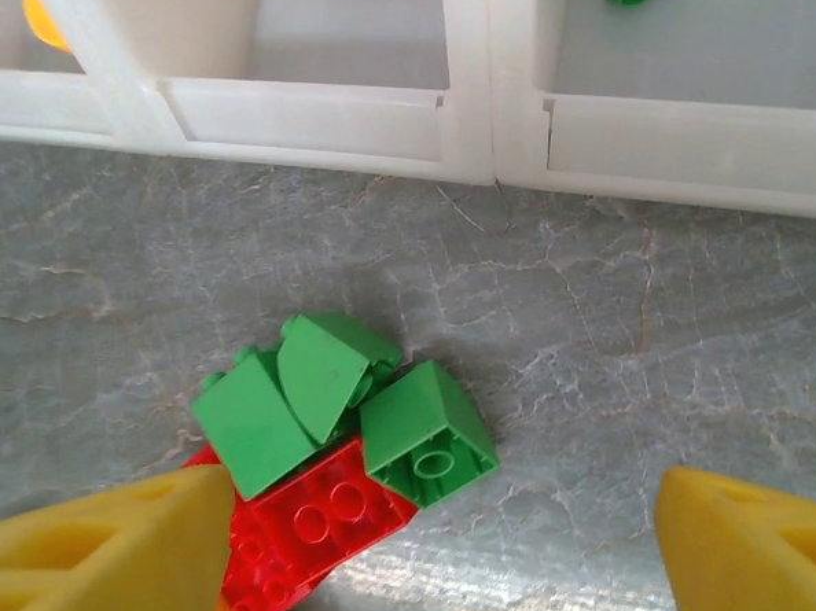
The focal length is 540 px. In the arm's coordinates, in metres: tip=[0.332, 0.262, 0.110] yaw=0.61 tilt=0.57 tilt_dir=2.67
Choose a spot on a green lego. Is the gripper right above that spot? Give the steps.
Green lego: pixel (429, 446)
Where the gripper would land: (526, 405)
Gap right in the picture ≈ -0.027 m
Gap up in the picture ≈ -0.011 m
Picture right, in the arm's axes = (cos(yaw), sin(yaw)) = (cos(0.61), sin(0.61)) = (0.820, 0.573)
Picture up, in the arm's axes = (-sin(yaw), cos(yaw)) = (-0.573, 0.820)
Move = gap right × picture right + gap up × picture up = -0.027 × (0.820, 0.573) + (-0.011) × (-0.573, 0.820) = (-0.016, -0.024) m
Goal = tip + move = (0.332, 0.262) + (-0.016, -0.024) = (0.316, 0.238) m
Length of the move = √((-0.016)² + (-0.024)²) = 0.029 m
Lined up (within 0.02 m)? 0.029 ≥ 0.02, so no
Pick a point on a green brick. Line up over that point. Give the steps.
Green brick: pixel (254, 433)
Where the gripper would land: (526, 405)
Gap right in the picture ≈ -0.083 m
Gap up in the picture ≈ -0.008 m
Picture right, in the arm's axes = (cos(yaw), sin(yaw)) = (cos(0.61), sin(0.61)) = (0.820, 0.573)
Picture up, in the arm's axes = (-sin(yaw), cos(yaw)) = (-0.573, 0.820)
Move = gap right × picture right + gap up × picture up = -0.083 × (0.820, 0.573) + (-0.008) × (-0.573, 0.820) = (-0.063, -0.054) m
Goal = tip + move = (0.332, 0.262) + (-0.063, -0.054) = (0.269, 0.208) m
Length of the move = √((-0.063)² + (-0.054)²) = 0.083 m
Already lined up (within 0.02 m)? 0.083 ≥ 0.02, so no
